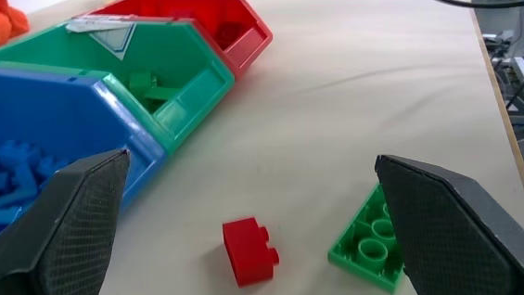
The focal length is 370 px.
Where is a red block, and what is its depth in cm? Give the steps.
Pixel: (252, 260)
Opposite edges: (241, 220), (261, 281)
Apparent span = sqrt((261 - 241)**2 + (281 - 220)**2) = 64 px
Actual span ~ 3.3 cm
Depth = focal length * actual span / apparent span = 370 * 3.3 / 64 = 19.1 cm
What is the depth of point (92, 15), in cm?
37.1
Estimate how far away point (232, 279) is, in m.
0.19
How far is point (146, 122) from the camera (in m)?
0.24
